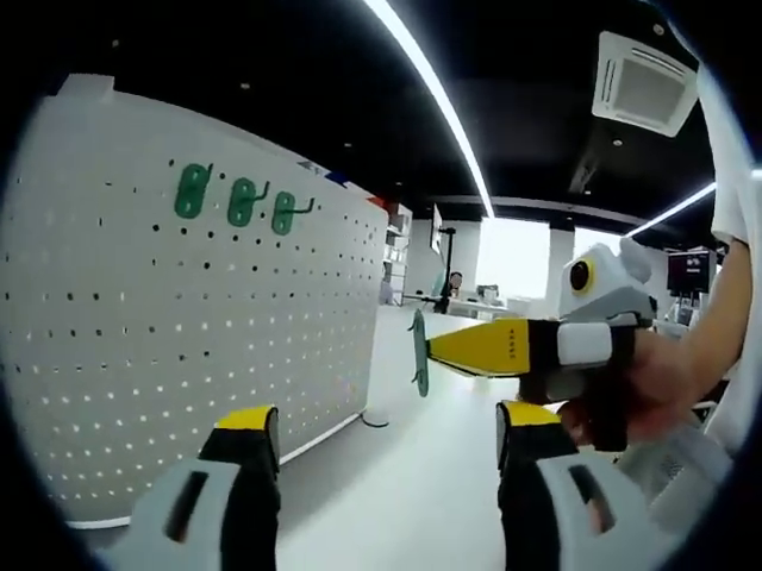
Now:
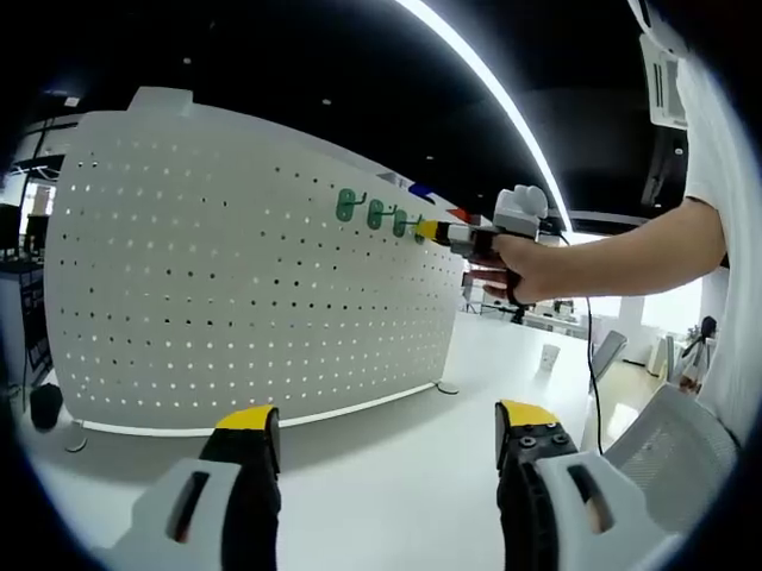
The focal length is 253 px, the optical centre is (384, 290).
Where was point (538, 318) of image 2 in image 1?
[462, 304]
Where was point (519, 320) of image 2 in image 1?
[444, 310]
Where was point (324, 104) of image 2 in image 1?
[242, 88]
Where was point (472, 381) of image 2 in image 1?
[401, 404]
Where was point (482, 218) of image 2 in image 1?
[400, 206]
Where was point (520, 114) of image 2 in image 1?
[450, 100]
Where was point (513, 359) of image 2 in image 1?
hidden
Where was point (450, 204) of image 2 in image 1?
[367, 192]
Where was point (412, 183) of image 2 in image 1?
[329, 172]
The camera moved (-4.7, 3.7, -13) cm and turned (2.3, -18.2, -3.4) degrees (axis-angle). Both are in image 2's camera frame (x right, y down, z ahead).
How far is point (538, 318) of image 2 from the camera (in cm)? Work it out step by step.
Match in image 1: (462, 304)
Lens distortion: too large to triangulate
Depth ≈ 296.4 cm
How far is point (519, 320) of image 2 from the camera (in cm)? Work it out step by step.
Match in image 1: (444, 310)
Lens distortion: too large to triangulate
Depth ≈ 208.1 cm
